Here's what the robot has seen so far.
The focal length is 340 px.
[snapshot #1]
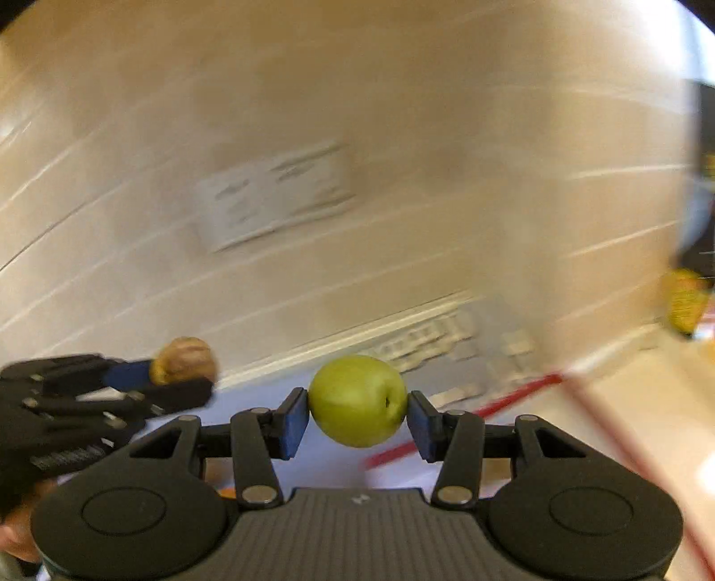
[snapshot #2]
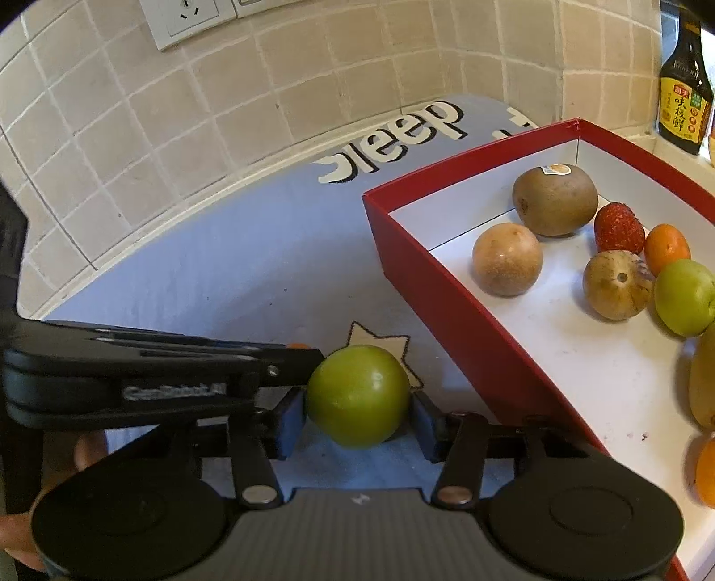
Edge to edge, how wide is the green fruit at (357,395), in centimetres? 4.1 centimeters.
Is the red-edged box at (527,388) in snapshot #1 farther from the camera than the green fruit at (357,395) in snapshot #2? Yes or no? Yes.
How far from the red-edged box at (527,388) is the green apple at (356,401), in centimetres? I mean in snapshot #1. 26.1 centimeters.
